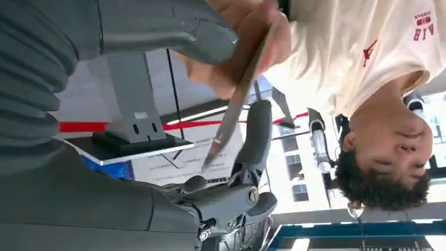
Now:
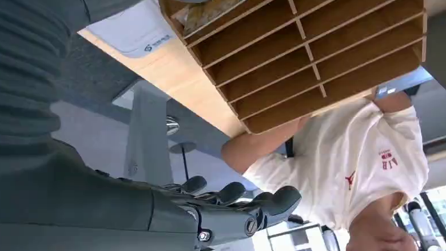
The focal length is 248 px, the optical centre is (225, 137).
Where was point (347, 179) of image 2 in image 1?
[364, 51]
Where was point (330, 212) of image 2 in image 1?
[334, 95]
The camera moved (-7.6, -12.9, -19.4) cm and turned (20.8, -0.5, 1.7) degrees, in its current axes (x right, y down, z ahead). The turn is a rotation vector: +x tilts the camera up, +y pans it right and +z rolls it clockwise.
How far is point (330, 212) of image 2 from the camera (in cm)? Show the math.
Match in image 1: (334, 95)
Lens distortion: small
With the camera's turn undone = (334, 95) rotated by (-20.8, 0.5, -1.7) degrees = (337, 183)
Disparity in y = 183 − 212 = -29 px
Pixels from centre = 183 − 137 = 46 px
Depth = (focal length × move down − pixels from centre × move ahead) / disparity = (248 × (-12.9) − 46 × (-19.4)) / (-29) = (-3199.2 − (-892.4)) / (-29) = -2306.8 / (-29) = 79.5 cm
